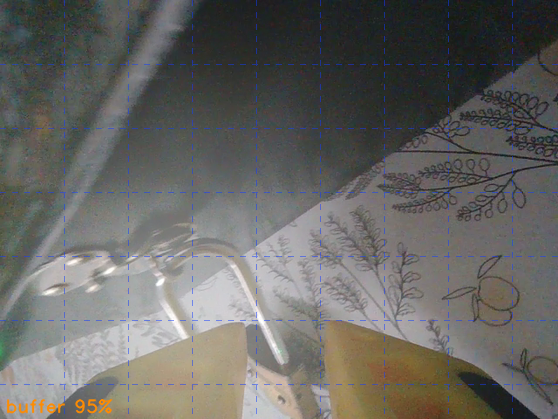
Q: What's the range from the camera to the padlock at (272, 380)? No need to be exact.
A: 12 centimeters.
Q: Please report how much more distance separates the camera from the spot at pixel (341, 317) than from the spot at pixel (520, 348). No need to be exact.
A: 3 centimeters.
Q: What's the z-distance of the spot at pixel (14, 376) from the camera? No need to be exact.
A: 40 centimeters.
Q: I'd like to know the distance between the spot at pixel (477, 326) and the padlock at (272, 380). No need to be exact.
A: 7 centimeters.
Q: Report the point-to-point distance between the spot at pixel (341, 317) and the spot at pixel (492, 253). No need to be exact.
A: 5 centimeters.
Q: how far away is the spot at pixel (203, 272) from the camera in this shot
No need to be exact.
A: 15 centimeters.
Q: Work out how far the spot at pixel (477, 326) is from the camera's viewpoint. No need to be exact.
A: 9 centimeters.
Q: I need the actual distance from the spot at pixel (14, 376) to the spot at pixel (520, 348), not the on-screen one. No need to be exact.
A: 52 centimeters.
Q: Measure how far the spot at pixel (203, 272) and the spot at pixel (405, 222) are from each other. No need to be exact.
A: 9 centimeters.
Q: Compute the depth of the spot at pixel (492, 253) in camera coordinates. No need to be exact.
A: 9 centimeters.
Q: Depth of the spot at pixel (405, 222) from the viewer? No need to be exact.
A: 10 centimeters.
